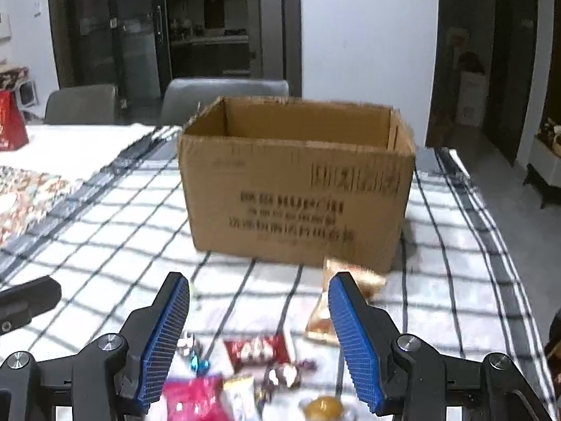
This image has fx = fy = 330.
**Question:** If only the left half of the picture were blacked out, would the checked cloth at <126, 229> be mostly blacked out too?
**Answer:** yes

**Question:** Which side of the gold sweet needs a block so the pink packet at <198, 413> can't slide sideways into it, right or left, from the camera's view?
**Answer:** left

